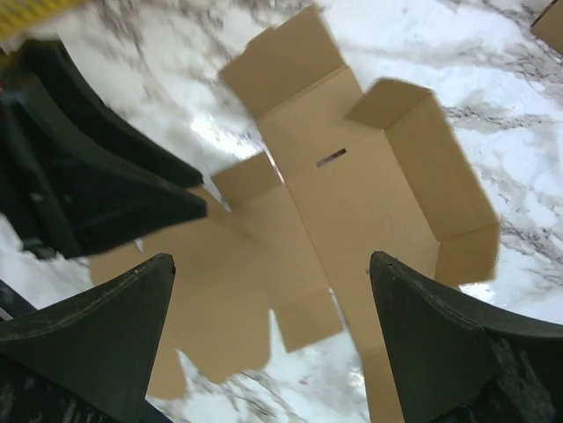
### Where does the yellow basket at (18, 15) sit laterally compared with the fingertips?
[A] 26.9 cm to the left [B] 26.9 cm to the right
[A]

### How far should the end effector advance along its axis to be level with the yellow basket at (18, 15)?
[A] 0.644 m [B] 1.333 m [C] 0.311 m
[C]

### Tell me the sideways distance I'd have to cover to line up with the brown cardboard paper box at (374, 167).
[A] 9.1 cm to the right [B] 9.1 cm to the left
[A]

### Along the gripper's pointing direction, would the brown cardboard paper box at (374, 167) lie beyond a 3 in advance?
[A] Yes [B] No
[A]

